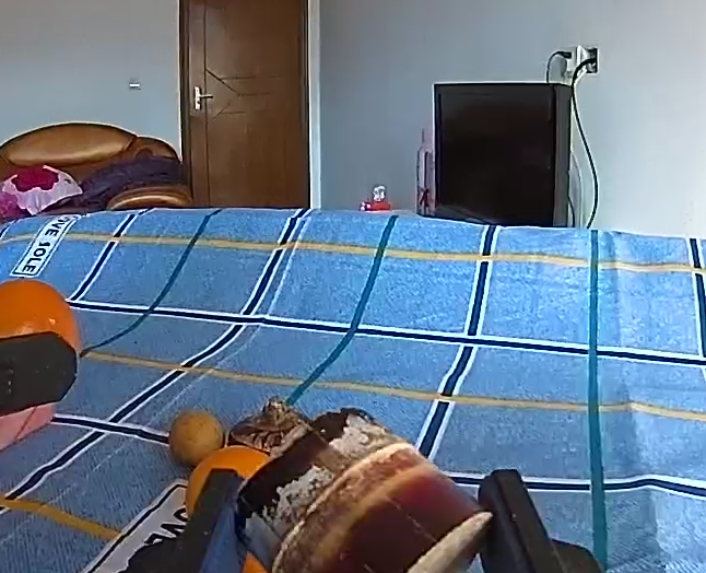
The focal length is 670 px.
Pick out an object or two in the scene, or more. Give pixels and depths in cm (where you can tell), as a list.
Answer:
- small tan fruit (197, 432): 28.6 cm
- dark knobbly fruit (265, 427)

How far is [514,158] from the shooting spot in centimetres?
181.2

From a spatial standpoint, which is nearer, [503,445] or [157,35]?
[503,445]

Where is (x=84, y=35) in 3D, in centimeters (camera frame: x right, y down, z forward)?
(-174.6, -164.8, 392.8)

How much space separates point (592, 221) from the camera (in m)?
1.746

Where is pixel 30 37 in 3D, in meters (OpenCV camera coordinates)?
(-2.096, -1.635, 3.806)

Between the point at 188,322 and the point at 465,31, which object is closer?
the point at 188,322

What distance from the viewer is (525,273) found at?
0.459m

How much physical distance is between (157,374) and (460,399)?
0.175m

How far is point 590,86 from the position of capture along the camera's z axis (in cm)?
169.3

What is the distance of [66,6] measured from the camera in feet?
12.579

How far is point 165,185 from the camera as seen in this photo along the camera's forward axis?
11.842ft

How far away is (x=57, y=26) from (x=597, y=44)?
3.554m

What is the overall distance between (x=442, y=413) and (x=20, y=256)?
16.98 inches

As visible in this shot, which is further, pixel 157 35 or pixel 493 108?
pixel 157 35

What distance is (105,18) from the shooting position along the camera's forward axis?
394.6cm

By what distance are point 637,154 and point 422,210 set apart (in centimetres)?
114.7

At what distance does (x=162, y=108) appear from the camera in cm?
423.7
